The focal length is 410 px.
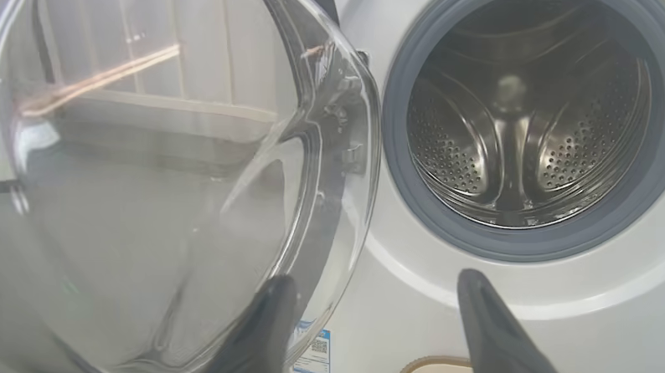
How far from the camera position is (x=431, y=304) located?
542 millimetres

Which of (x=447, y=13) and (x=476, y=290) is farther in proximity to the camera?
(x=447, y=13)

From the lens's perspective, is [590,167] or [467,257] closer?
[590,167]

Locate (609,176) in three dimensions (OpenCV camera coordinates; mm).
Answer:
(321, -14, 439)

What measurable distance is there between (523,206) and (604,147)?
0.113m

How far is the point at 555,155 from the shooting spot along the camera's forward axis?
461mm

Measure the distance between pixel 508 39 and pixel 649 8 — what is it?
13.4 cm

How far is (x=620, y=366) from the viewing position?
482mm

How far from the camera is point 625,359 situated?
0.476 meters

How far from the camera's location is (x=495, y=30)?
0.432m

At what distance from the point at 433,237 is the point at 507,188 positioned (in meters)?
0.114

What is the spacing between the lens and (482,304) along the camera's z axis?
3.28 inches

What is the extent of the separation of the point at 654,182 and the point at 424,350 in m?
0.373

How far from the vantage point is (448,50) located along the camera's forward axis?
45.3 centimetres

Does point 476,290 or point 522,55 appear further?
point 522,55

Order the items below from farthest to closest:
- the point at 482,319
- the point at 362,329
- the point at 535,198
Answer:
the point at 362,329, the point at 535,198, the point at 482,319

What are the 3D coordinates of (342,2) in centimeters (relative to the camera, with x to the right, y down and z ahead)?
(1.4, -19.1, 45.6)

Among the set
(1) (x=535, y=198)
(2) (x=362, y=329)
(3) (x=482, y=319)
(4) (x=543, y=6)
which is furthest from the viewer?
(2) (x=362, y=329)

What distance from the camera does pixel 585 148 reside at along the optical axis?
443mm

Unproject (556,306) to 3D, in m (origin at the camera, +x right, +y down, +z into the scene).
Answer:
(0.299, 0.159, 0.497)

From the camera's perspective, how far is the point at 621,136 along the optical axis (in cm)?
42.3

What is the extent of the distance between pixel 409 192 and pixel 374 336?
23.3 centimetres

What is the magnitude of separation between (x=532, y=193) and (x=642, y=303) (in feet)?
0.643
